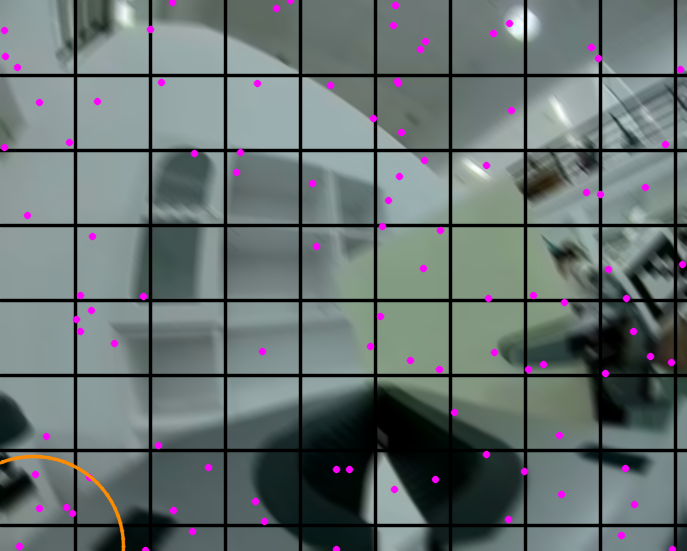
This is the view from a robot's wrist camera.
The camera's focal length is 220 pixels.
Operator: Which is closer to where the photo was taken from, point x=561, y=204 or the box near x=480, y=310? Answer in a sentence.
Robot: Of point x=561, y=204 and the box near x=480, y=310, the one in front from the camera's view is the box near x=480, y=310.
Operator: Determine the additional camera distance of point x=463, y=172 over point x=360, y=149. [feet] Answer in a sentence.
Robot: Taking point x=360, y=149 as the reference, point x=463, y=172 is farther away by 11.7 feet.
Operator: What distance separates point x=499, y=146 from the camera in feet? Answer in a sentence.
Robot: The distance between the lens and point x=499, y=146 is 14.5 feet.
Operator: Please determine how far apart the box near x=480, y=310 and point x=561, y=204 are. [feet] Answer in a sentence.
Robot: The box near x=480, y=310 and point x=561, y=204 are 13.6 feet apart.
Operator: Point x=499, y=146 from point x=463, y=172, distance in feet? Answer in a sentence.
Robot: As the crow flies, point x=499, y=146 to point x=463, y=172 is 4.2 feet.
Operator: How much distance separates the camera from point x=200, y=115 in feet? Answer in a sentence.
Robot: Judging by eye, point x=200, y=115 is 3.0 feet from the camera.
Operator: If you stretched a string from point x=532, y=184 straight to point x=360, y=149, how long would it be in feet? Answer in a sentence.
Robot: The segment joining point x=532, y=184 and point x=360, y=149 has a length of 13.8 feet.
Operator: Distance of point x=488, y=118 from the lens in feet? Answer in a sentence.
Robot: Looking through the camera, point x=488, y=118 is about 12.1 feet away.
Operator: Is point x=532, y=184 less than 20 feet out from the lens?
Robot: Yes.
